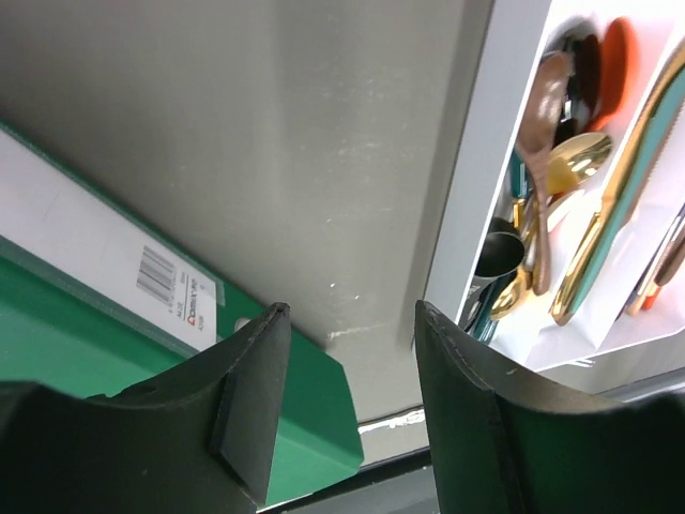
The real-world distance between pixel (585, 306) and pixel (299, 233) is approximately 26.1cm.
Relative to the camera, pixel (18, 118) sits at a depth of 15.4cm.
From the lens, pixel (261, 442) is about 10.5cm away.
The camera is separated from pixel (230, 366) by 8.8cm.
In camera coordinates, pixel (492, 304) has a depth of 27.6cm.
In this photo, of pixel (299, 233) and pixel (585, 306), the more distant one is pixel (585, 306).
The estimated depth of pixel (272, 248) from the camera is 22.4cm.
